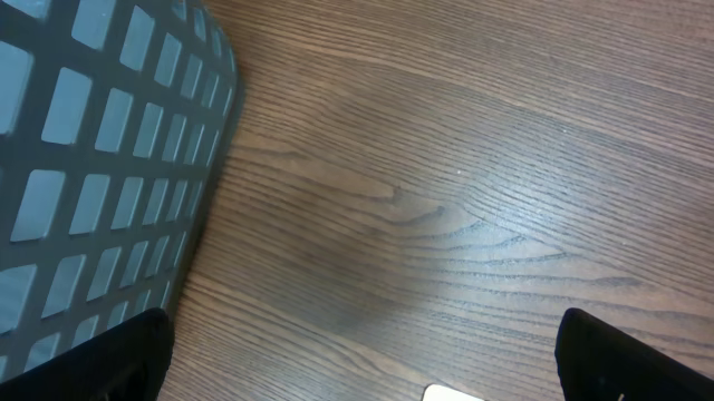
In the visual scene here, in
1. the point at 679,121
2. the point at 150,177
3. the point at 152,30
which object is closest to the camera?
the point at 152,30

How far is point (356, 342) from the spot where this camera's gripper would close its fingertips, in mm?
200

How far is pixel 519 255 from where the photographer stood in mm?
268

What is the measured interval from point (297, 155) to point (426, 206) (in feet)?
0.358

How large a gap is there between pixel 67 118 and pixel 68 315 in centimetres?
9.0

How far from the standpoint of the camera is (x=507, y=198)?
27.0 centimetres

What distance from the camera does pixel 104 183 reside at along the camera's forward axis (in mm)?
155

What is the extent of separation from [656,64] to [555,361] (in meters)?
0.278

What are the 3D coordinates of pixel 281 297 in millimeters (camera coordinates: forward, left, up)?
(288, 61, -77)

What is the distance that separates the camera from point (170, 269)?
246mm

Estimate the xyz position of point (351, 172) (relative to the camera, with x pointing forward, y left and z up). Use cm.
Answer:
(28.3, 0.5, 2.3)

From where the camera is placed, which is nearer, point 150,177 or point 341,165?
point 150,177

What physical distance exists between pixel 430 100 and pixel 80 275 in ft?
0.789

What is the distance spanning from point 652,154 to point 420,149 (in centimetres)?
16.6

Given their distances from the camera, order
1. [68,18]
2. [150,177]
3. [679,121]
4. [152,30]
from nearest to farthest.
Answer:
[68,18] < [152,30] < [150,177] < [679,121]

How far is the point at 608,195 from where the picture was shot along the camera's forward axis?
0.262 m

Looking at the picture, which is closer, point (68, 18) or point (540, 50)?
point (68, 18)

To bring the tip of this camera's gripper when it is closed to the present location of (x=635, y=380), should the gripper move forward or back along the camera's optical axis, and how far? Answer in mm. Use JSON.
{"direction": "back", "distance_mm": 30}

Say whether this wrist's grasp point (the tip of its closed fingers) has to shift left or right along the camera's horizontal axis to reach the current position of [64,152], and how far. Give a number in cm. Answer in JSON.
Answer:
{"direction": "left", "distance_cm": 10.6}

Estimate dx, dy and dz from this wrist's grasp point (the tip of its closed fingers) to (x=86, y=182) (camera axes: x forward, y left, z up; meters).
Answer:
(0.050, 0.109, 0.042)

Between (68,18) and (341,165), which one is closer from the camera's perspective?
(68,18)

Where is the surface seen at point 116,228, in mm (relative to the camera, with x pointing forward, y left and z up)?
(172, 116, -13)

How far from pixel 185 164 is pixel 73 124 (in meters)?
0.086

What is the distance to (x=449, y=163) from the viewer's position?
0.903 ft

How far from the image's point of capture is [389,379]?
0.911 ft

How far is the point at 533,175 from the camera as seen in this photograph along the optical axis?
0.879ft

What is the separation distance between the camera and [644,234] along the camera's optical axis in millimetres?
259
